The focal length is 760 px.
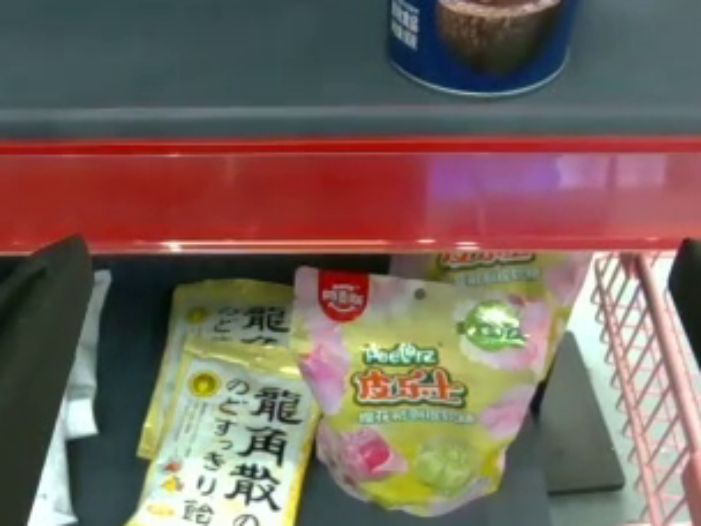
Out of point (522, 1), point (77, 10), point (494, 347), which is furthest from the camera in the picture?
point (494, 347)

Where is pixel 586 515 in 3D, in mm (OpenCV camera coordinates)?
(347, 374, 1122)

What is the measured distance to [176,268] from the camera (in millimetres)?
735

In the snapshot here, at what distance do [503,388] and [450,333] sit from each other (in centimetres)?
5.1

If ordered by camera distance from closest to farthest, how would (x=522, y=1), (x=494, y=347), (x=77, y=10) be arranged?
(x=522, y=1), (x=77, y=10), (x=494, y=347)

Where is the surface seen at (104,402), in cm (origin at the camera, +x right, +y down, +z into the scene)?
(-21.8, 12.4, 65.8)

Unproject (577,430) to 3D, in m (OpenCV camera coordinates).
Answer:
(0.349, 0.260, 1.179)

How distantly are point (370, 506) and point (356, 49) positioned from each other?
41.3cm

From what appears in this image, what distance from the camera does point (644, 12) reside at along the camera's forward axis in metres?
0.297

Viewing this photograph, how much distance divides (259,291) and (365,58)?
467 millimetres

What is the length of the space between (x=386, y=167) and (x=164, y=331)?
1.648ft

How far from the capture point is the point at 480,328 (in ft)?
1.623

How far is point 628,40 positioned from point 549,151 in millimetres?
64

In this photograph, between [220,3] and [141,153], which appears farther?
[220,3]

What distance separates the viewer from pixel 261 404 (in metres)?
0.631

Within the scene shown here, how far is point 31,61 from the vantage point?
0.930 ft

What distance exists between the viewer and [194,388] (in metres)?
0.636

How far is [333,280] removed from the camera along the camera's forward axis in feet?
1.687

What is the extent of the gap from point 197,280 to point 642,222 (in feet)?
1.760

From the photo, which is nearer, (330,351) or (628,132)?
(628,132)

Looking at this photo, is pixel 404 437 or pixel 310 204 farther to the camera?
pixel 404 437

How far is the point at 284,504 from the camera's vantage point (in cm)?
58.1

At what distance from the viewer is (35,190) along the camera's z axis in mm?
258
